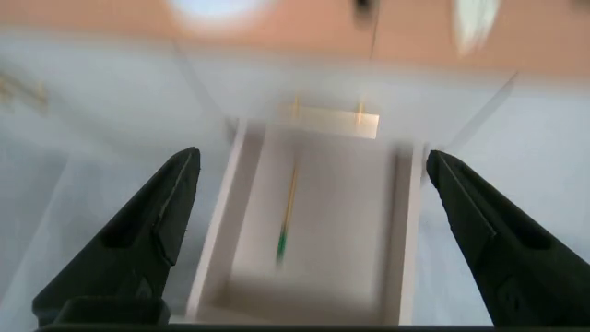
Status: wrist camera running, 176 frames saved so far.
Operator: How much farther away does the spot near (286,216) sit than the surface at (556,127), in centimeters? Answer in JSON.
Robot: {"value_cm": 30.3}
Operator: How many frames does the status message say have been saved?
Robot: The message says 176 frames have been saved.
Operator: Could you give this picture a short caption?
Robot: Gripper above an open drawer holding a thin stick
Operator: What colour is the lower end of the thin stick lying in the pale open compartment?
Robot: The lower end of the stick is green.
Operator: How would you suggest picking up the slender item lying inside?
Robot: Pinch it gently around its middle.
